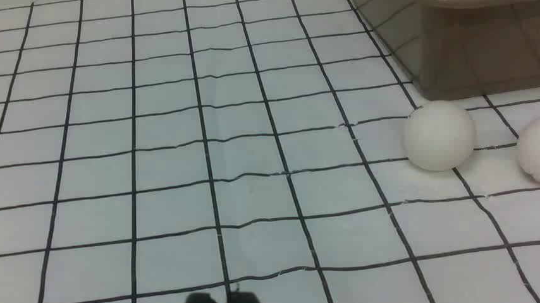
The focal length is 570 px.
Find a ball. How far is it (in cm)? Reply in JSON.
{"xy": [437, 127], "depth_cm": 31.6}
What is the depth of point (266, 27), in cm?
47.4
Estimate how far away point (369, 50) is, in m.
0.43
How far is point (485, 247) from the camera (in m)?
0.29
